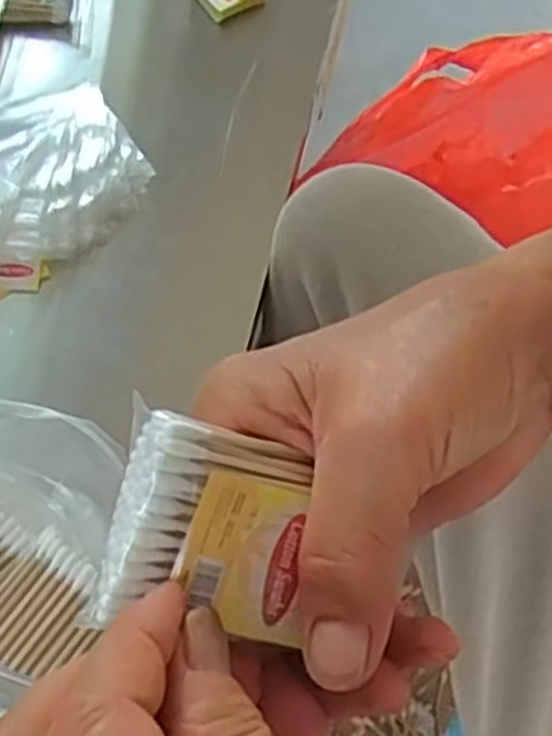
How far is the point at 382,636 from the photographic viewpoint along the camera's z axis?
8.65 inches

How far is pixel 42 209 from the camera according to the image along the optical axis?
0.568 metres

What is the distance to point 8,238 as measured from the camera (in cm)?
55.7

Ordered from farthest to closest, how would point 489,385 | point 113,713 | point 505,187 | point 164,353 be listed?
point 505,187 > point 164,353 > point 489,385 > point 113,713

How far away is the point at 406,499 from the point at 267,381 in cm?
4.7

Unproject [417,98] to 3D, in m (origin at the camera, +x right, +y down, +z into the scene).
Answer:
(0.132, -0.252, 0.854)

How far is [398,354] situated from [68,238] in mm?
389

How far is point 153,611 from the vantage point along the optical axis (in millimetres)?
200

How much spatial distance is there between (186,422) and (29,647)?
0.175m

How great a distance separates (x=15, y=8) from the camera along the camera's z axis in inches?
25.56

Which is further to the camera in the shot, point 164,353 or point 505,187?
point 505,187

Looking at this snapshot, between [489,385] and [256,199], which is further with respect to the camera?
[256,199]

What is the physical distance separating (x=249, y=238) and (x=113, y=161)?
10.7 centimetres

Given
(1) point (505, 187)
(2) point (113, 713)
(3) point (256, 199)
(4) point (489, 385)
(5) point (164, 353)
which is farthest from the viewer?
(1) point (505, 187)

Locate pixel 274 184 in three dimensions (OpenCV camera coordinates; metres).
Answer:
(-0.002, -0.130, 0.633)

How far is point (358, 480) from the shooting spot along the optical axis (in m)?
0.213

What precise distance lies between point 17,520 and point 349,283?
0.823 ft

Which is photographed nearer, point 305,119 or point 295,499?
point 295,499

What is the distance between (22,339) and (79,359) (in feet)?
0.126

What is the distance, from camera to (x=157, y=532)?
0.217 metres

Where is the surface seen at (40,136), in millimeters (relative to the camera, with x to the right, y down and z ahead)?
(-157, -154, 585)

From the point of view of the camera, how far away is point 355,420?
0.715ft

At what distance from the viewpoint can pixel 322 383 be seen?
23.1 cm
